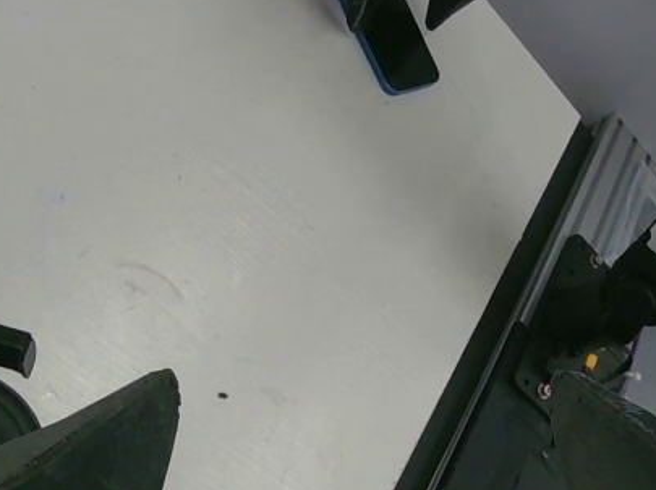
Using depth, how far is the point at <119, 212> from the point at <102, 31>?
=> About 12.9 centimetres.
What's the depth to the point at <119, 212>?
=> About 41.4 centimetres.
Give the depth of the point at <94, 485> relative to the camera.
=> About 10.4 centimetres.
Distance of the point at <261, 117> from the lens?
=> About 49.5 centimetres.
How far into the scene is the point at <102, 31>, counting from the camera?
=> About 45.1 centimetres.
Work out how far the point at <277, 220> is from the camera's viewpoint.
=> About 47.3 centimetres.
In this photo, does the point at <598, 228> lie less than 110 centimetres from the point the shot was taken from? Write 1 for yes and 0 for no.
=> 1
